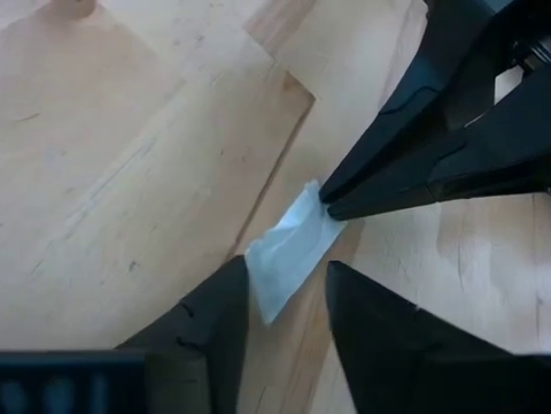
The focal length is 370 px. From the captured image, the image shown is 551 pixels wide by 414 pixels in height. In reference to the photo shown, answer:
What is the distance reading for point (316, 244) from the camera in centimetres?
13.1

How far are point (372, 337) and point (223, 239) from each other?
0.051 meters

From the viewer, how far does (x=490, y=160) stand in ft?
0.344

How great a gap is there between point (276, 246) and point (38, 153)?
0.235 feet

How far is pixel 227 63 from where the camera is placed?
0.137 meters

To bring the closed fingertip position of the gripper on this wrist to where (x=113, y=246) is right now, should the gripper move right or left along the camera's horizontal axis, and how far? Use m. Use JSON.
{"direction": "left", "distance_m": 0.044}

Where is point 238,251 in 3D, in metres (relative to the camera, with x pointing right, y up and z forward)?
(-0.011, -0.013, 0.112)

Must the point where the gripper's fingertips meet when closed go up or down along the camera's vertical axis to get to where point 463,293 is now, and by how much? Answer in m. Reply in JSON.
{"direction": "down", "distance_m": 0.020}

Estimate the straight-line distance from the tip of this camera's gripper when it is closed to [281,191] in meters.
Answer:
0.033

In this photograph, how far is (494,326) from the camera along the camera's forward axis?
0.184 metres

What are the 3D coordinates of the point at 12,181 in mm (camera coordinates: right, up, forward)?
(-61, 6, 82)

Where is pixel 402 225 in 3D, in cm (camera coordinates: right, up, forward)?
(5.5, -0.8, 16.7)

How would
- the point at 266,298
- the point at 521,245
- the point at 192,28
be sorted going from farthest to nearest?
the point at 521,245, the point at 192,28, the point at 266,298

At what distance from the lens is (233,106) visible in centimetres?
13.1

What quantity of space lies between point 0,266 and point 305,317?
8.4cm

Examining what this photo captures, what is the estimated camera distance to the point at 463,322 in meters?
0.169

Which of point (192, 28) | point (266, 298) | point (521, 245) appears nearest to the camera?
point (266, 298)

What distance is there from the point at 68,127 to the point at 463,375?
100 mm

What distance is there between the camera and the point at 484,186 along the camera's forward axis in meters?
0.122

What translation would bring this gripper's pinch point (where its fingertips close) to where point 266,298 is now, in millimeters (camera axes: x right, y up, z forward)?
(-6, -8, 2)

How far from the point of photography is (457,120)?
12.9cm

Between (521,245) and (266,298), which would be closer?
(266,298)

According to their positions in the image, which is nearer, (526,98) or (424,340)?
(424,340)

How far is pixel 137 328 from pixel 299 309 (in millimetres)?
51

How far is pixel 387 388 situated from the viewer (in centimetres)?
7.2
